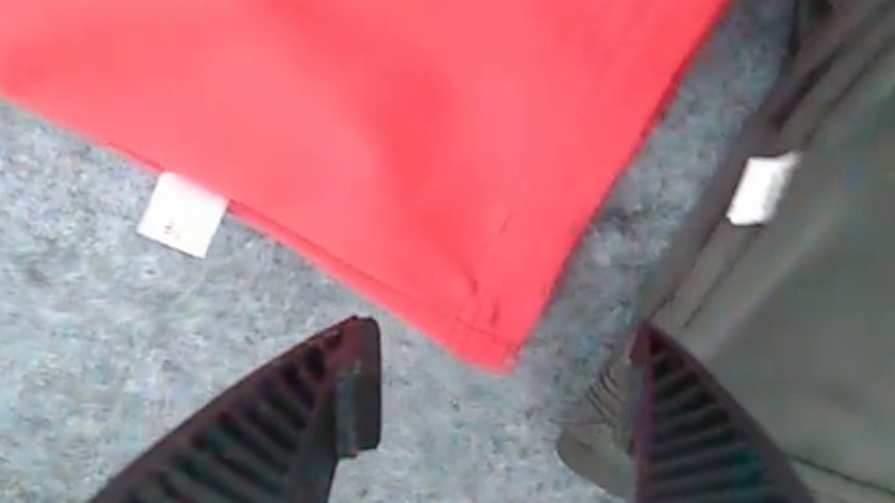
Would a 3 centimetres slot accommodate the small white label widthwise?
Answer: yes
